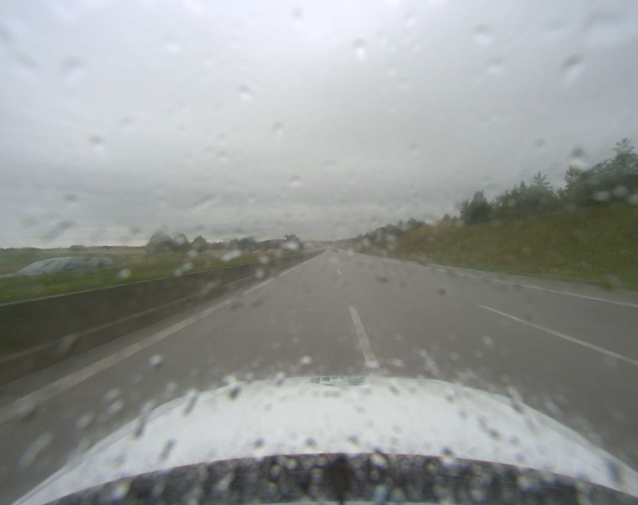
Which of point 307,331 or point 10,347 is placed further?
point 307,331

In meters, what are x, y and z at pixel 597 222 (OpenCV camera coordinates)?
(21.04, -2.26, 24.44)

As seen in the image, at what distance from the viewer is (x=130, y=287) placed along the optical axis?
7024 mm

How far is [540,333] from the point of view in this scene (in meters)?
5.89

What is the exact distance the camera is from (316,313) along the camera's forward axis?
809 centimetres

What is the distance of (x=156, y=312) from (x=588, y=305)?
412 inches

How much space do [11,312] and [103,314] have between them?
164 cm

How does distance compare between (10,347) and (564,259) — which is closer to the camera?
(10,347)

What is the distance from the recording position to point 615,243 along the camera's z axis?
770 inches

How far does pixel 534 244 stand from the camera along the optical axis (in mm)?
27068

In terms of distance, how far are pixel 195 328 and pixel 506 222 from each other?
46.0 m

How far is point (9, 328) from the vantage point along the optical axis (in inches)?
173

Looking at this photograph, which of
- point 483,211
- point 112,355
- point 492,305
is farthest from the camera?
point 483,211

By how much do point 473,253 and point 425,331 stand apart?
31738mm

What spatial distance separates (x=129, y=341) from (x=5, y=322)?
1935 mm

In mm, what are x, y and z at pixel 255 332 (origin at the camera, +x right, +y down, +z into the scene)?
(-1184, 1479, 6458)

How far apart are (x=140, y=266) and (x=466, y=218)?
2816 inches

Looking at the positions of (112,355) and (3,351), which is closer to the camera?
(3,351)

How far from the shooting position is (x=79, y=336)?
214 inches

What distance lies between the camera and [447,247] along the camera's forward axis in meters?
48.2

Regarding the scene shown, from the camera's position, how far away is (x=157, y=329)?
7.01 m

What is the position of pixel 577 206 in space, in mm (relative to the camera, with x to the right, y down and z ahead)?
(26007, -4569, 32620)

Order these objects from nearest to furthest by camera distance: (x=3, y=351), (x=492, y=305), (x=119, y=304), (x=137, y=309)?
(x=3, y=351)
(x=119, y=304)
(x=137, y=309)
(x=492, y=305)
